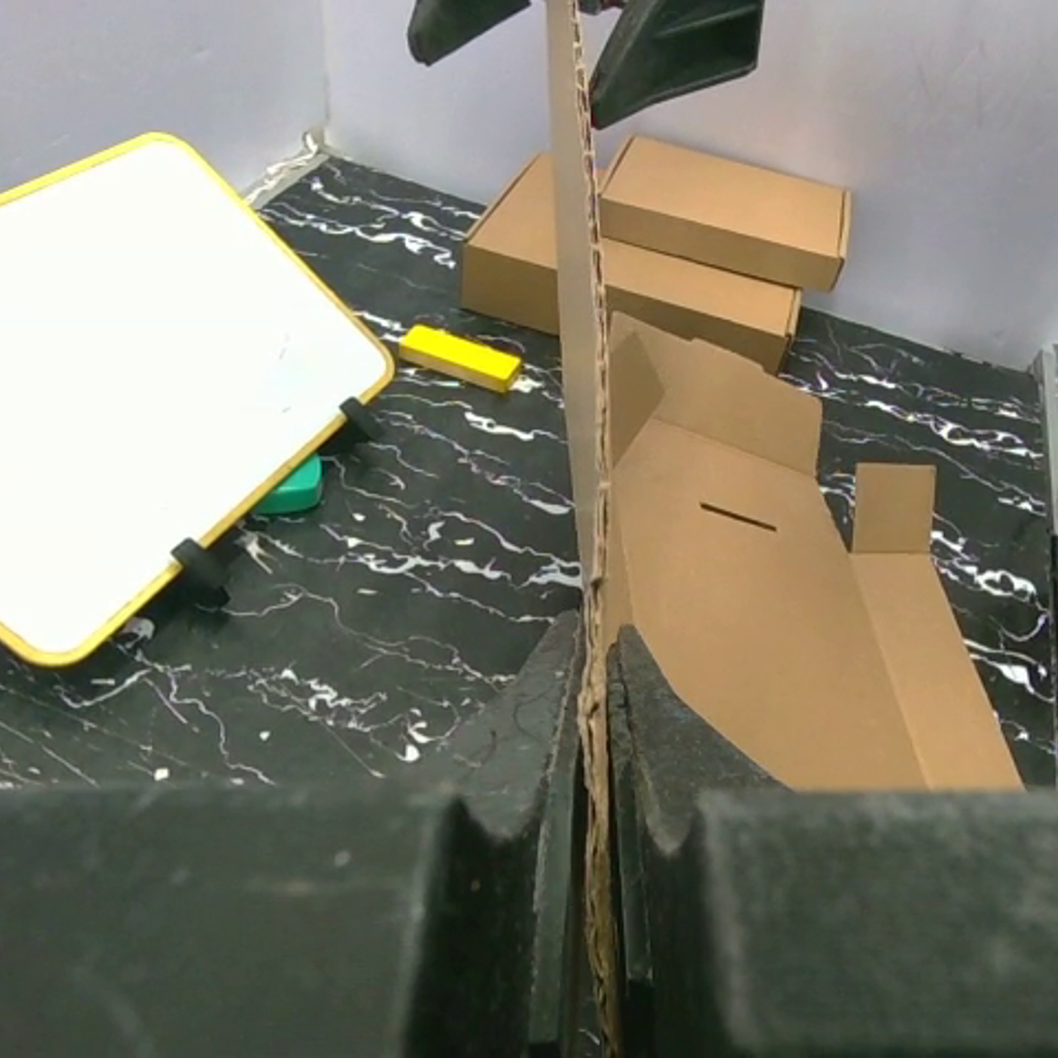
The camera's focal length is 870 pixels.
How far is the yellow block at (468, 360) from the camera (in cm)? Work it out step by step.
Actual size ≈ 9.1 cm
Opposite edges: (402, 339), (514, 376)
Size in pixels = sqrt((514 - 402)^2 + (376 - 339)^2) = 118 px
Distance from the camera = focal length * actual size / size in pixels = 870 * 9.1 / 118 = 67.1 cm
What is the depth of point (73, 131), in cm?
59.9
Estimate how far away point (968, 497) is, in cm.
64.9
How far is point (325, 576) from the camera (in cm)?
50.4
